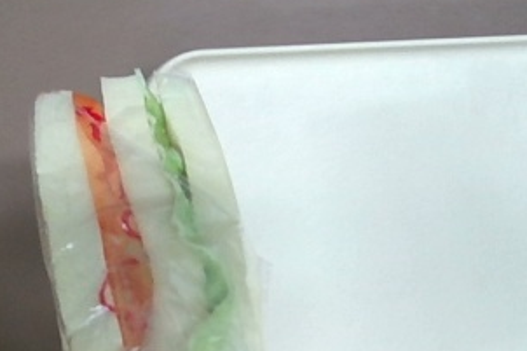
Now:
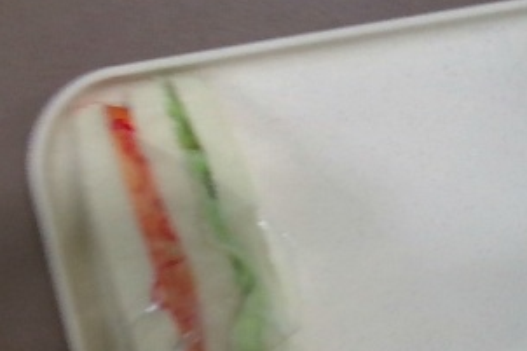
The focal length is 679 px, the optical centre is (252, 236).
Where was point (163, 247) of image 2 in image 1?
moved
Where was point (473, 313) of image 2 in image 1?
[413, 243]
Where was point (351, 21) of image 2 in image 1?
[354, 39]
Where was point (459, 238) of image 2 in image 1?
[409, 191]
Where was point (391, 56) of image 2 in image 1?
[377, 65]
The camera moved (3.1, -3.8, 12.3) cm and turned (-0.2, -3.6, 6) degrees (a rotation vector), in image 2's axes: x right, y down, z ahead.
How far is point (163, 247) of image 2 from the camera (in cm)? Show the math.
Match in image 1: it moved, so can't triangulate
Depth ≈ 18.8 cm
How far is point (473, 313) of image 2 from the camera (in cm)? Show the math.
Match in image 1: (413, 243)
Lens distortion: small
With the camera's turn undone = (413, 243) rotated by (0.2, 3.6, -6) degrees = (458, 221)
Parallax in y = 221 − 313 = -92 px
Pixels from centre = 221 − 236 = -15 px
Depth = (focal length × move down − pixels from centre × move ahead) ÷ parallax = (679 × (-3.8) − (-15) × 12.3) ÷ (-92) = (-2580.2 − (-184.5)) ÷ (-92) = -2395.7 ÷ (-92) = 26.0 cm
